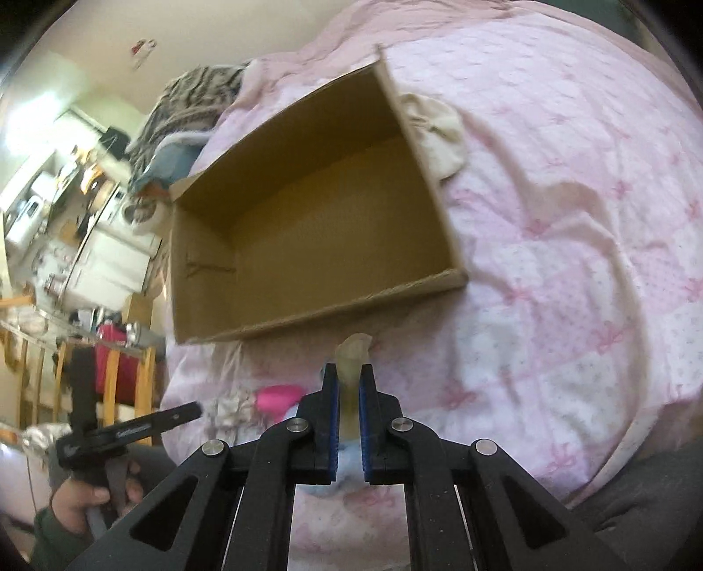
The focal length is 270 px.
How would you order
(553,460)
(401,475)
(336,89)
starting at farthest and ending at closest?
(336,89) > (553,460) > (401,475)

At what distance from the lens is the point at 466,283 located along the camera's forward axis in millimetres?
204

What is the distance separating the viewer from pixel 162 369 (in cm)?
137.1

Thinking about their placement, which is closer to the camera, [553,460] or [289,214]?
[553,460]

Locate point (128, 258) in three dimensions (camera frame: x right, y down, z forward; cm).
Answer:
(-222.0, -46.6, 202.2)

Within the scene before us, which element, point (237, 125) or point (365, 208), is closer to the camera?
point (365, 208)

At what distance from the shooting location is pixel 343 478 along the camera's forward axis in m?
0.155

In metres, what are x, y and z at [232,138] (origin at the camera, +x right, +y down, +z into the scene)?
(-0.316, -0.452, 0.582)

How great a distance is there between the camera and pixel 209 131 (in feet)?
2.008

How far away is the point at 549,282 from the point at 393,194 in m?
0.165

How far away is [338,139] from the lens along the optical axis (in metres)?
0.241

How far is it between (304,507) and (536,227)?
0.324 metres

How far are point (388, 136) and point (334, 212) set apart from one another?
103mm

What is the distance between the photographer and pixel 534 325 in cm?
16.1

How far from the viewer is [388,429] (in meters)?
0.074

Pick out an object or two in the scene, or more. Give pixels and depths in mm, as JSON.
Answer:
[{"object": "cream cloth", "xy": [435, 128], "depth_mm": 258}, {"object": "pink bedspread", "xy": [571, 264], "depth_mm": 157}, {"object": "cardboard box", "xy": [308, 211], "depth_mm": 294}]

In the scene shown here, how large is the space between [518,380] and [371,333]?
12.8 centimetres

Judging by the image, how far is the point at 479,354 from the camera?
174mm
